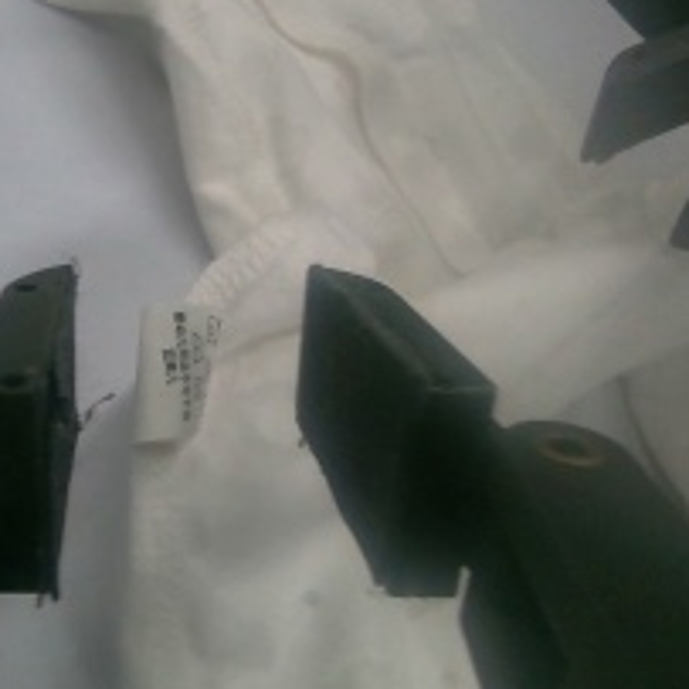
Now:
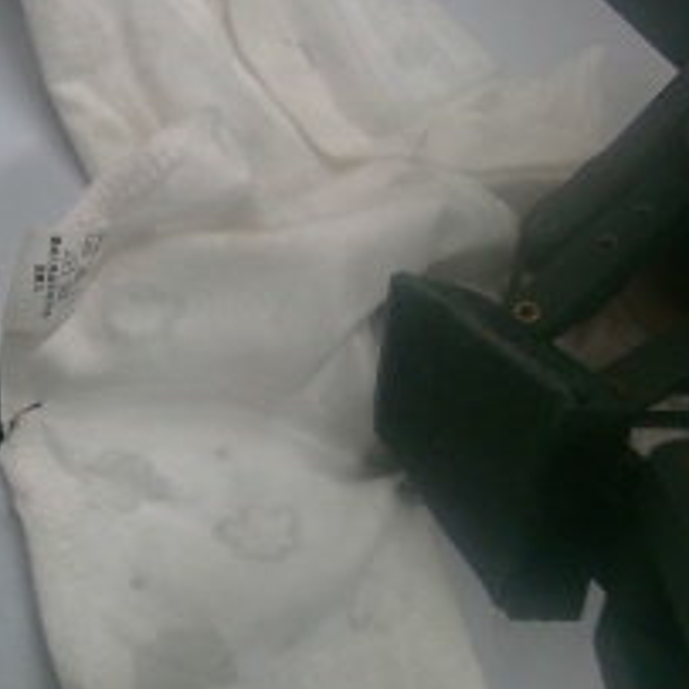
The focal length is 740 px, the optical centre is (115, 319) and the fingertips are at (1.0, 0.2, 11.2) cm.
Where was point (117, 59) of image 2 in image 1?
[264, 156]
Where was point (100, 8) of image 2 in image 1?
[254, 100]
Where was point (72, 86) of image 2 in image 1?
[218, 187]
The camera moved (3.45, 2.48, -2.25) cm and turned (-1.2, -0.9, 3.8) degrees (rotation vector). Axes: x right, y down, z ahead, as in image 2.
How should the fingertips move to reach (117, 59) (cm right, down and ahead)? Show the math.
Same point in image 1: (264, 156)
Lens distortion: small
Without the rotation = (264, 156) rotated by (1.2, 0.9, -3.8) degrees = (265, 129)
Parallax in x = 265 - 117 = 148 px
Pixels from centre = 265 - 115 = 150 px
Depth = (focal length * move right - pixels from centre * move ahead) / parallax = (740 * 3.45 - 150 * (-2.25)) / 148 = (2553 - (-337.5)) / 148 = 2890.5 / 148 = 19.5 cm
Right of the camera = (x - centre x) * depth / focal length = (117 - 115) * 19.5 / 740 = 0.1 cm
Down from the camera = (y - centre y) * depth / focal length = (59 - 319) * 19.5 / 740 = -6.9 cm
From the fingertips = (right, down, depth) - fingertips = (0.1, -6.9, 19.5) - (1.0, 0.2, 11.2) = (-0.9, -7.1, 8.3) cm
Between the fingers? no
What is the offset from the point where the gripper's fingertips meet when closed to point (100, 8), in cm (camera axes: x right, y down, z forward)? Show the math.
Same point in image 1: (254, 100)
Lens distortion: small
Without the rotation = (254, 100) rotated by (1.2, 0.9, -3.8) degrees = (252, 73)
Parallax in x = 252 - 100 = 152 px
Pixels from centre = 252 - 115 = 137 px
Depth = (focal length * move right - pixels from centre * move ahead) / parallax = (740 * 3.45 - 137 * (-2.25)) / 152 = (2553 - (-308.25)) / 152 = 2861.25 / 152 = 18.8 cm
Right of the camera = (x - centre x) * depth / focal length = (100 - 115) * 18.8 / 740 = -0.4 cm
Down from the camera = (y - centre y) * depth / focal length = (8 - 319) * 18.8 / 740 = -7.9 cm
From the fingertips = (right, down, depth) - fingertips = (-0.4, -7.9, 18.8) - (1.0, 0.2, 11.2) = (-1.4, -8.1, 7.6) cm
Between the fingers? no
